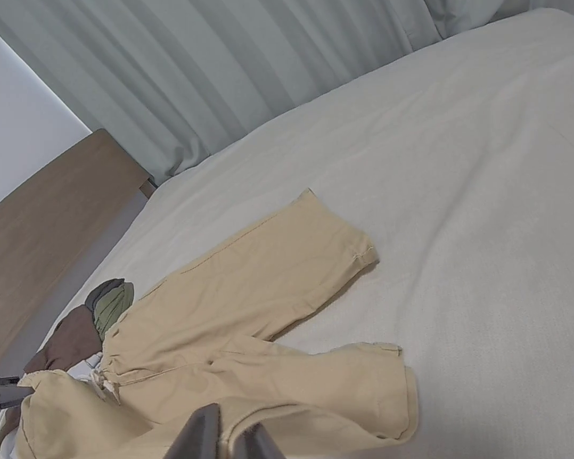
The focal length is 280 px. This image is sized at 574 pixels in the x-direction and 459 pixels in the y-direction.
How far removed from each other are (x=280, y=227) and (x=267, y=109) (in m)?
0.908

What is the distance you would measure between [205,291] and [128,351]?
0.540 feet

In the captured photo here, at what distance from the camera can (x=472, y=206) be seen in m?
0.281

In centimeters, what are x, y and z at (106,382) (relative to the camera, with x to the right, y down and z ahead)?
(-26.1, 22.6, 31.1)

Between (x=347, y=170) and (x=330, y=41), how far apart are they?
0.774m

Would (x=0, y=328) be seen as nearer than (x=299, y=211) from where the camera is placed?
No

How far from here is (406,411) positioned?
0.157 meters

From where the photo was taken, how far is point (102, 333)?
0.462 metres

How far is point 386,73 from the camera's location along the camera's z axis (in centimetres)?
86.3

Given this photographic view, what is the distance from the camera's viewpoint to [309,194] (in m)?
0.475

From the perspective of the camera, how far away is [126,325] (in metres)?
0.413

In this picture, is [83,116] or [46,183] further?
[83,116]

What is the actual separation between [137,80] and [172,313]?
1.221m

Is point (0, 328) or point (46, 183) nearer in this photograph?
point (0, 328)

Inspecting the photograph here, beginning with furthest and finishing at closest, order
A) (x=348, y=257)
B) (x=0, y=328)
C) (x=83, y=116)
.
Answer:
(x=83, y=116)
(x=0, y=328)
(x=348, y=257)

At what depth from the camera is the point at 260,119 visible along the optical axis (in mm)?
1206

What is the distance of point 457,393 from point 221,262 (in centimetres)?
37.7

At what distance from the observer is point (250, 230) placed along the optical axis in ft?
1.598

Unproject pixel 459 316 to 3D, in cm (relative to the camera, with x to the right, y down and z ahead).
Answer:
(14.1, 6.4, 20.3)

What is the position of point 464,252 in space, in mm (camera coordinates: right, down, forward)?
(167, 17, 245)

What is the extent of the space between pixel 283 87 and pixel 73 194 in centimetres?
102.8

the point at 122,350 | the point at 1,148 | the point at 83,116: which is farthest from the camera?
the point at 83,116

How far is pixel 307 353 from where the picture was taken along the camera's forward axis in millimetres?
248
